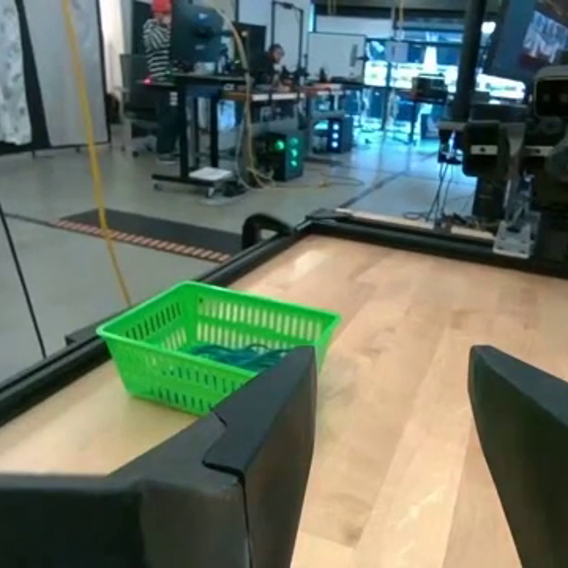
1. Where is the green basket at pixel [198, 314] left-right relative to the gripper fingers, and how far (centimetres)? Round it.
left 14
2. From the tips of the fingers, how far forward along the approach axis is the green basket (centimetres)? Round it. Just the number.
32
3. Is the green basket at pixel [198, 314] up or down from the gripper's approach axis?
down
